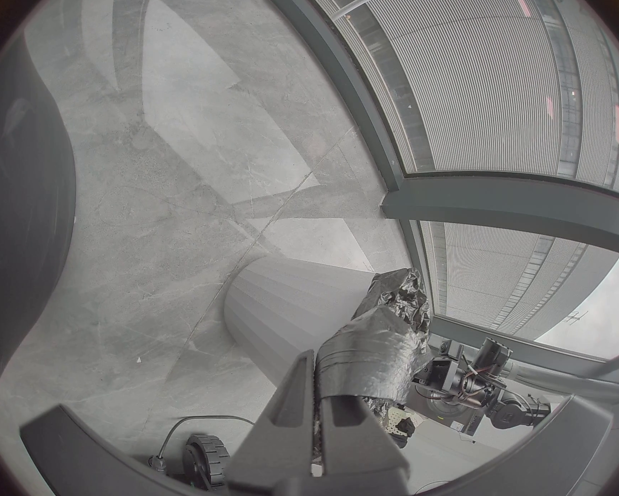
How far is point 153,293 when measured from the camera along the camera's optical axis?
0.732 feet

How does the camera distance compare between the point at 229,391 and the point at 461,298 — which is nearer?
the point at 229,391

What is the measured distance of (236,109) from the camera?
267 millimetres

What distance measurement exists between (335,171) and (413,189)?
305 millimetres

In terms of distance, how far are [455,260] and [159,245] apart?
1.126m

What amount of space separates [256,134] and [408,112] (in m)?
0.444

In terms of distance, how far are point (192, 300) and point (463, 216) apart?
2.212 feet

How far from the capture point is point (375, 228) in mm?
604

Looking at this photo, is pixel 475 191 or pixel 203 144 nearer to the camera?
pixel 203 144

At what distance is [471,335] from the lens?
1.158m

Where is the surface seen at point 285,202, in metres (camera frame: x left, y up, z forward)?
(0.048, 0.090, 0.363)

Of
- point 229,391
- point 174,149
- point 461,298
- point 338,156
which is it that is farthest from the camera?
point 461,298

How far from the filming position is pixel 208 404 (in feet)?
0.931

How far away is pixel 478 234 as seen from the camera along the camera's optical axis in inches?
23.31

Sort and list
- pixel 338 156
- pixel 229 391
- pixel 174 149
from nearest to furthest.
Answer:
pixel 174 149, pixel 229 391, pixel 338 156

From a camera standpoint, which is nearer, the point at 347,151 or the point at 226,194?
the point at 226,194

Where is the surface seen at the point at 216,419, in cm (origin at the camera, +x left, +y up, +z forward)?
(21.6, -38.7, 29.4)

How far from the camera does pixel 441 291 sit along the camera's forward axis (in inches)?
42.91

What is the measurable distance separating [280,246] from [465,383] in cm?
42.4

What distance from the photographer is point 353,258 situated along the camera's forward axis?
1.773ft

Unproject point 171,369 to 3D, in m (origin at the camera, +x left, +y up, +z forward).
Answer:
(0.246, -0.209, 0.239)

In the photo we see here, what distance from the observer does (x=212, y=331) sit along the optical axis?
291 millimetres
